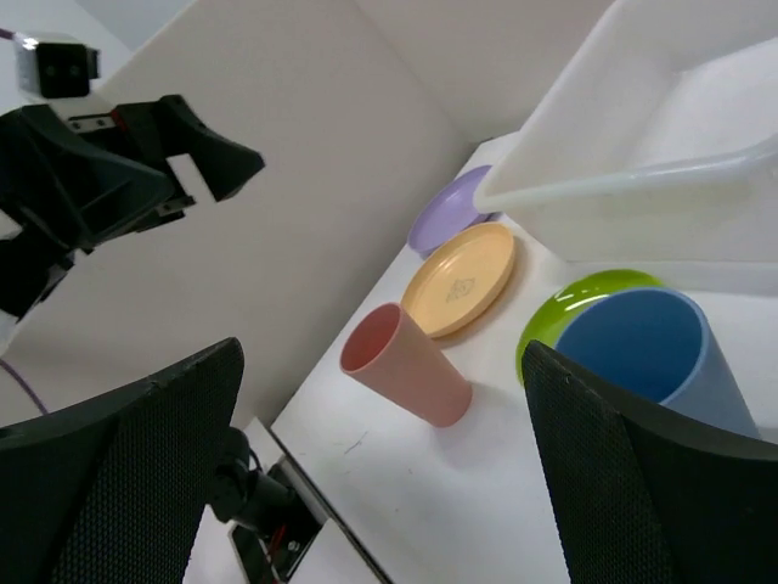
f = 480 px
**If the image is split into two equal columns numbered 0 and 1 from the left, which holds the green plate at x=561, y=309, column 0 or column 1?**
Column 1.

**Which vertical line of a 3x3 composition grid lies farther from the green plate at x=561, y=309: right or left?**
Left.

